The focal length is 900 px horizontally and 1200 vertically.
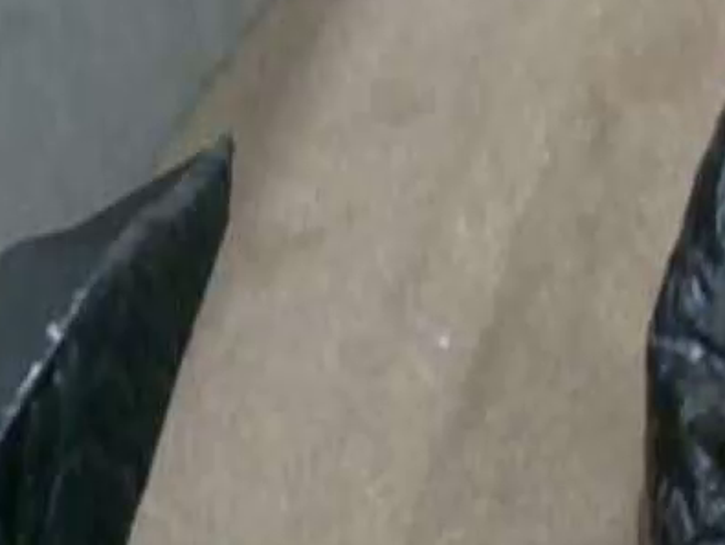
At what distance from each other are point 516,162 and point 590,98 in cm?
5.6

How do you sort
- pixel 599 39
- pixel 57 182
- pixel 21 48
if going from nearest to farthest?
1. pixel 21 48
2. pixel 57 182
3. pixel 599 39

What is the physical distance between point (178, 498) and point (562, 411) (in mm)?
196

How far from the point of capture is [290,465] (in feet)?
1.54

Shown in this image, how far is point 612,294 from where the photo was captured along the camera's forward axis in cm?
47.1

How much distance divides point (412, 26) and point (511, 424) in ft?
0.70

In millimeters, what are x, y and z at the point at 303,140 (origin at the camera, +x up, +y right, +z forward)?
(60, -33, 548)

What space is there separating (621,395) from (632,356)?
0.058ft

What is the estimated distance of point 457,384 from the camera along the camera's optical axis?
18.50 inches

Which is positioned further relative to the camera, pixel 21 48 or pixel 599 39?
pixel 599 39

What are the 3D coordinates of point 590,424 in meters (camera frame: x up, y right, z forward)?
(-0.058, 0.116, 0.446)

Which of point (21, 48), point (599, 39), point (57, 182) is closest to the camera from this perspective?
point (21, 48)

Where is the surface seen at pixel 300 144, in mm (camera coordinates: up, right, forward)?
(59, -35, 549)

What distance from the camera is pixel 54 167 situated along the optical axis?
0.47 meters

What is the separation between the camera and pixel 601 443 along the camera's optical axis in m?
0.44

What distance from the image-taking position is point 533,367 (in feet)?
1.52

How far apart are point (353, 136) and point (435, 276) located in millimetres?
91

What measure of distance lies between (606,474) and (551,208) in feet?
0.40

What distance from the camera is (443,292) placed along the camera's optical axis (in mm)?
492

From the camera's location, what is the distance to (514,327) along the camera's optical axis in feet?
1.56

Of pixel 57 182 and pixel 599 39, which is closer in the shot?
pixel 57 182

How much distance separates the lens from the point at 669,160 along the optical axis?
49.7 centimetres
